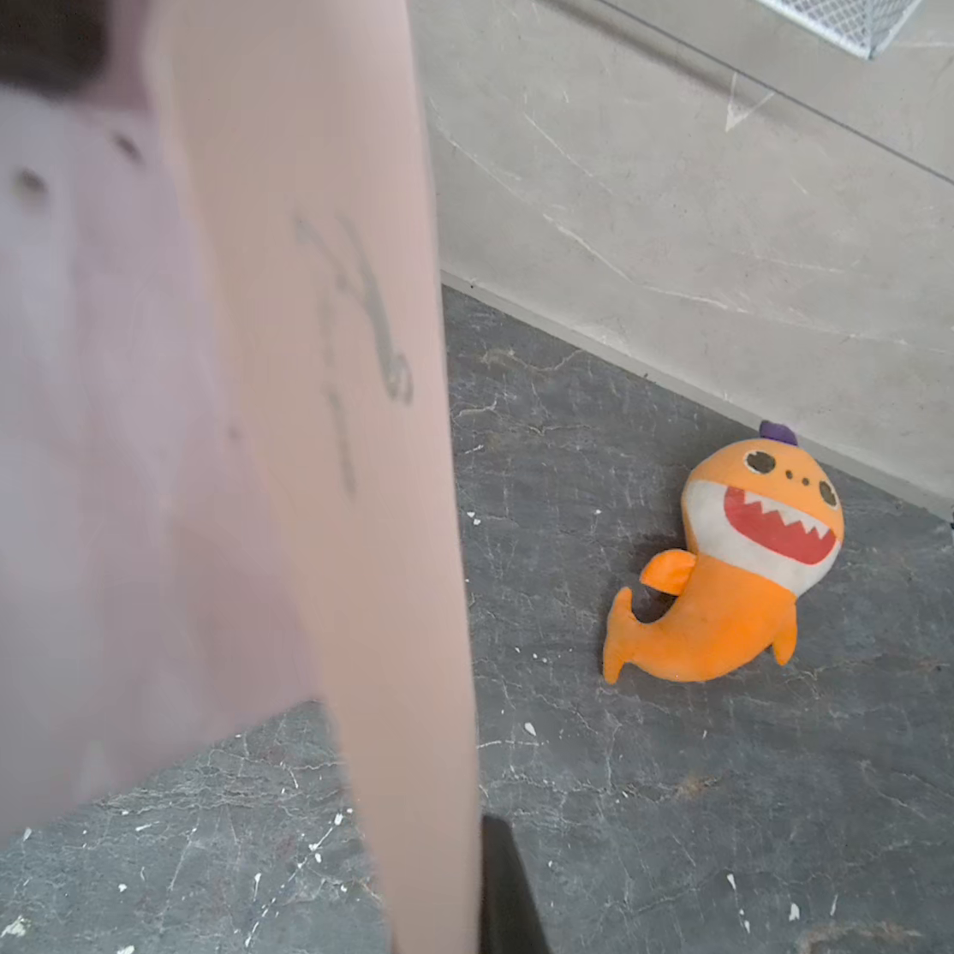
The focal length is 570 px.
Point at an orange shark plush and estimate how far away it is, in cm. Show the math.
Position in the image: (764, 519)
Edge pixels: (670, 680), (808, 454)
Apparent size = √((808 - 670)² + (680 - 454)²) = 265 px
True size ≈ 19.5 cm
Distance = focal length × true size / apparent size = 570 × 19.5 / 265 = 41.9 cm
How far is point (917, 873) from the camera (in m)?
0.43
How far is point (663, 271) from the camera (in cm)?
51.6
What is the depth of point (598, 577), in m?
0.46
